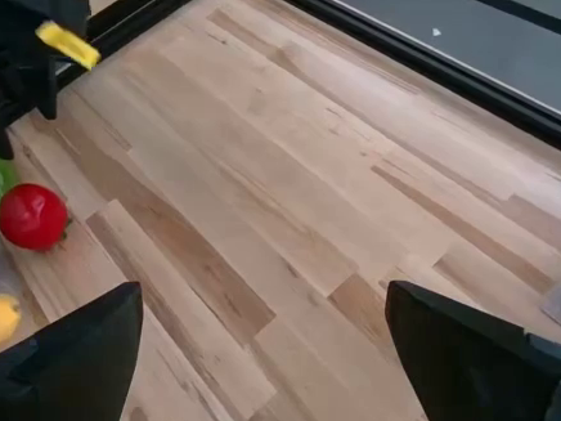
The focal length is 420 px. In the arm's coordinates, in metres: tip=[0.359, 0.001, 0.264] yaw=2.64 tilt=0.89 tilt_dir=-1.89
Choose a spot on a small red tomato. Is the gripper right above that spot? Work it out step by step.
Small red tomato: pixel (32, 214)
Spot straight below the gripper: (316, 409)
Gap right in the image ~ -0.270 m
Gap up in the image ~ 0.184 m
Image right, in the arm's axes = (cos(yaw), sin(yaw)) = (cos(2.64), sin(2.64)) = (-0.877, 0.481)
Image up, in the arm's axes = (-sin(yaw), cos(yaw)) = (-0.481, -0.877)
Move = gap right * image right + gap up * image up = -0.270 * (-0.877, 0.481) + 0.184 * (-0.481, -0.877) = (0.148, -0.291) m
Goal = tip + move = (0.359, 0.001) + (0.148, -0.291) = (0.507, -0.290) m
Distance to move = sqrt(0.148**2 + (-0.291)**2) = 0.326 m
Lined up (within 0.02 m)? 0.326 >= 0.02, so no
